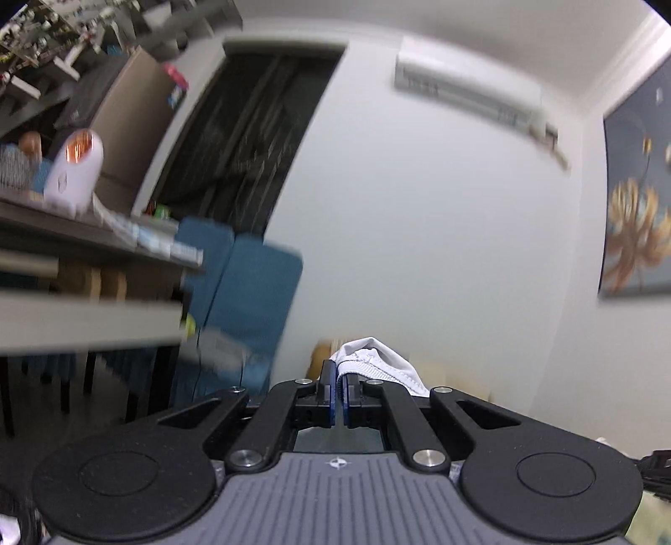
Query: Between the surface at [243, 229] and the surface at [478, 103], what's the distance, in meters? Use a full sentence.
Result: The straight-line distance between the surface at [243, 229] and the surface at [478, 103] is 1.48 m.
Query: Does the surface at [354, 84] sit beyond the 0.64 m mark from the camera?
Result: Yes
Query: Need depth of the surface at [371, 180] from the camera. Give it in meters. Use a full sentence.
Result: The estimated depth of the surface at [371, 180] from the camera is 1.48 m.
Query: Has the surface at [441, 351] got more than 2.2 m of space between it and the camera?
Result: No
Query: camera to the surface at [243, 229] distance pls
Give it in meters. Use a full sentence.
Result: From where the picture was taken, the surface at [243, 229] is about 1.61 m away.
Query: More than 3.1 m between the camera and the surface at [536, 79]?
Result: No
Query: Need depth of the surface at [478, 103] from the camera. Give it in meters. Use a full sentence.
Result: The surface at [478, 103] has a depth from the camera of 1.37 m.
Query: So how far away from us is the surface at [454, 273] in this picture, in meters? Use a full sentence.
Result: The surface at [454, 273] appears at a camera distance of 1.41 m.
